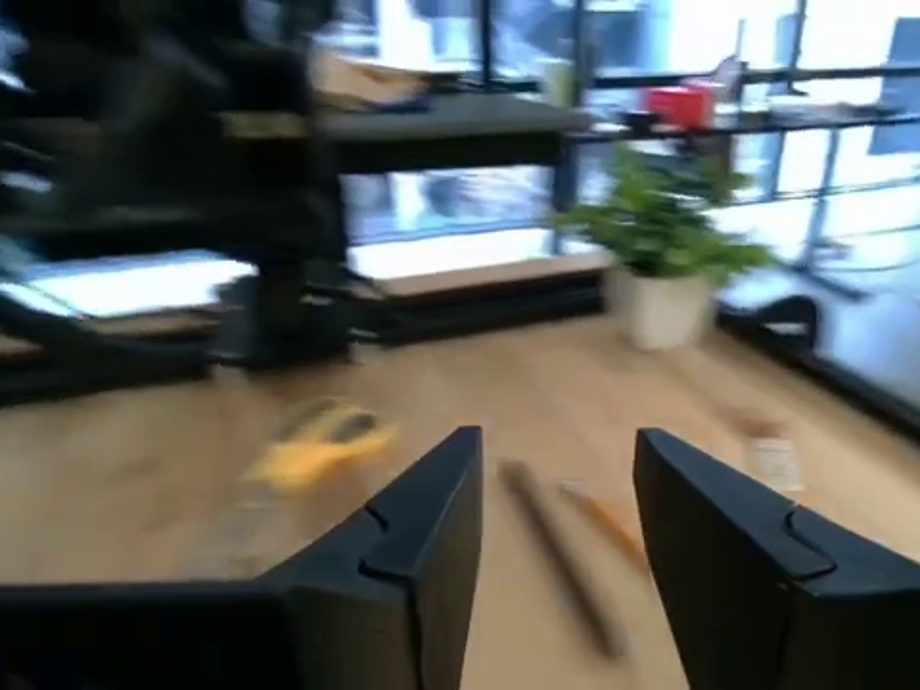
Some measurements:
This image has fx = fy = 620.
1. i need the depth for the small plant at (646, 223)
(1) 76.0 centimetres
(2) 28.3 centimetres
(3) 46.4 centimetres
3
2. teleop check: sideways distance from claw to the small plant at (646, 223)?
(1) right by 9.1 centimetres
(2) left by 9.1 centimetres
1
